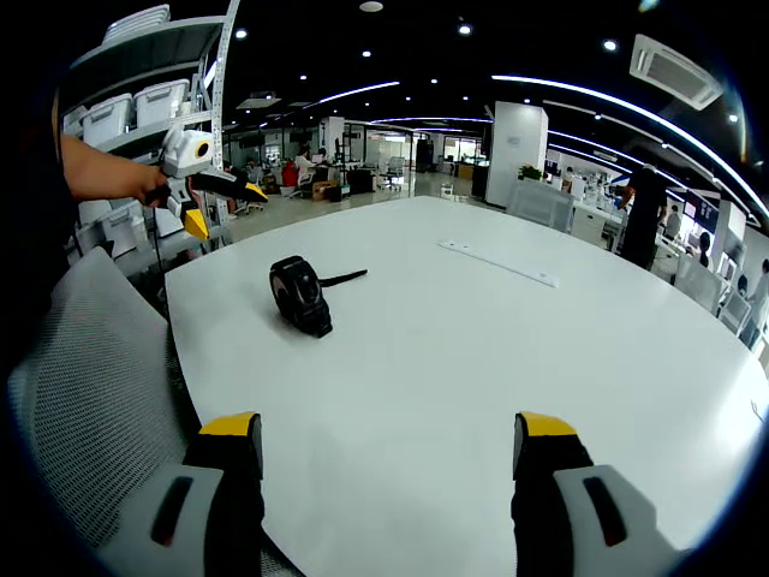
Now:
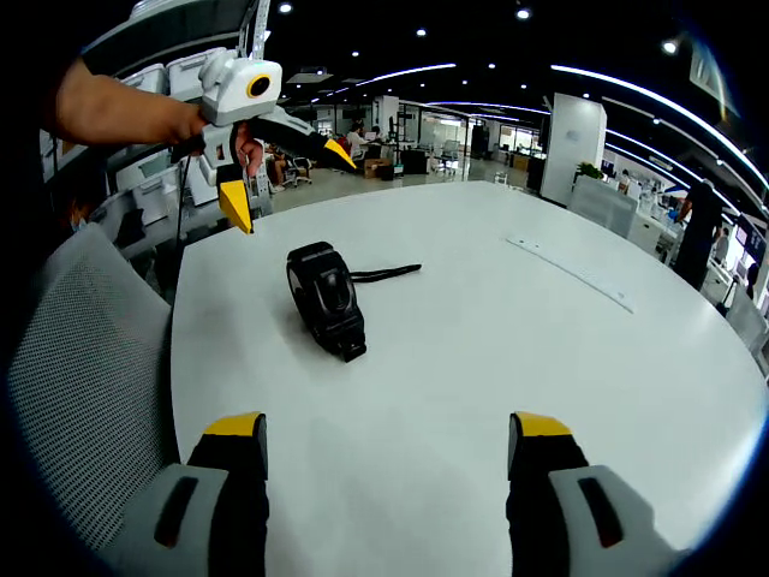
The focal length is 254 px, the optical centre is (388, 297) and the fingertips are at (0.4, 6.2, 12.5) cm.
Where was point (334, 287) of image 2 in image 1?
[308, 283]
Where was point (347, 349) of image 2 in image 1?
[319, 328]
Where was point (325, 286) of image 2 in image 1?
[301, 283]
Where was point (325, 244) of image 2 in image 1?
[297, 257]
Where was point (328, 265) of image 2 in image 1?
[302, 270]
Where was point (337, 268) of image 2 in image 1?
[308, 271]
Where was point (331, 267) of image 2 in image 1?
[304, 271]
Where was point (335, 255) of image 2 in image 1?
[305, 263]
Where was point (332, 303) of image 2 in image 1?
[306, 295]
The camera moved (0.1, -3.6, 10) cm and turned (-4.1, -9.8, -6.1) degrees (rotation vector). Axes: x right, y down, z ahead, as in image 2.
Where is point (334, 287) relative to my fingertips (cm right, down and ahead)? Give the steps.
Match in image 1: (308, 283)
Lens distortion: small
Corrected for the turn = (308, 283) rotated by (4.1, 9.8, 6.1) degrees = (356, 260)
Disparity in y = 260 - 287 = -27 px
Pixels from centre = 260 - 297 = -37 px
Depth = (focal length * move down - pixels from centre * move ahead) / disparity = (254 * (-3.6) - (-37) * 10) / (-27) = (-914.4 - (-370)) / (-27) = -544.4 / (-27) = 20.2 cm
Right of the camera = (x - centre x) * depth / focal length = (334 - 388) * 20.2 / 254 = -4.3 cm
Down from the camera = (y - centre y) * depth / focal length = (287 - 297) * 20.2 / 254 = -0.8 cm
Offset = (right, down, depth) - fingertips = (-4.3, -0.8, 20.2) - (0.4, 6.2, 12.5) = (-4.7, -7.0, 7.7) cm
Is that point where the fingertips would close? no
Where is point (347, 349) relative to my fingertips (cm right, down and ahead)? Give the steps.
Match in image 1: (319, 328)
Lens distortion: small
Corrected for the turn = (319, 328) rotated by (4.1, 9.8, 6.1) degrees = (362, 304)
Disparity in y = 304 - 349 = -45 px
Pixels from centre = 304 - 297 = 7 px
Depth = (focal length * move down - pixels from centre * move ahead) / disparity = (254 * (-3.6) - 7 * 10) / (-45) = (-914.4 - 70) / (-45) = -984.4 / (-45) = 21.9 cm
Right of the camera = (x - centre x) * depth / focal length = (347 - 388) * 21.9 / 254 = -3.5 cm
Down from the camera = (y - centre y) * depth / focal length = (349 - 297) * 21.9 / 254 = 4.5 cm
Offset = (right, down, depth) - fingertips = (-3.5, 4.5, 21.9) - (0.4, 6.2, 12.5) = (-3.9, -1.7, 9.4) cm
Is that point where the fingertips would close? no
